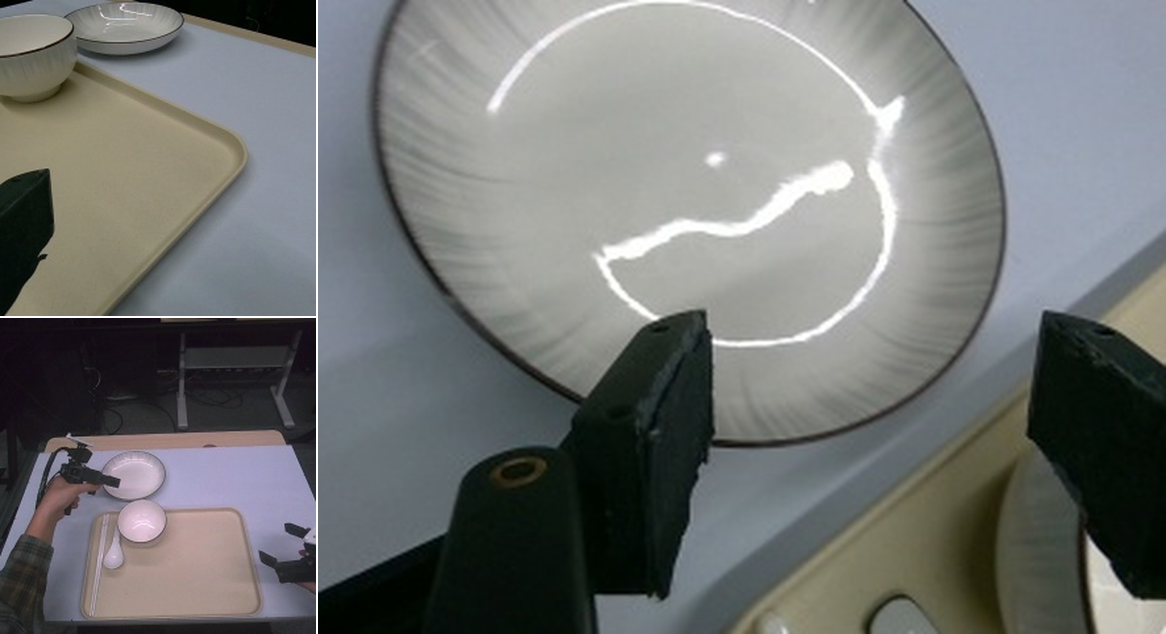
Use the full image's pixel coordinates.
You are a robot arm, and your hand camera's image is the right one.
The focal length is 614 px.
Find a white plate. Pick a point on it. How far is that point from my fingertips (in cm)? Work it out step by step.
Where the fingertips would meet: at (871, 360), depth ≈ 11.4 cm
White plate: at (687, 193), depth ≈ 19.1 cm
Forward = object depth - fingertip depth = 19.1 - 11.4 = 7.7 cm
Right of the fingertips ≈ -5.1 cm
Down from the fingertips ≈ -4.7 cm
Total distance = sqrt(forward^2 + right^2 + down^2) = sqrt(7.7^2 + (-5.1)^2 + (-4.7)^2) = 10.4 cm
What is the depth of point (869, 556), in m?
0.186
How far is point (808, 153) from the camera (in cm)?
21.4
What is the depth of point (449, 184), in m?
0.154
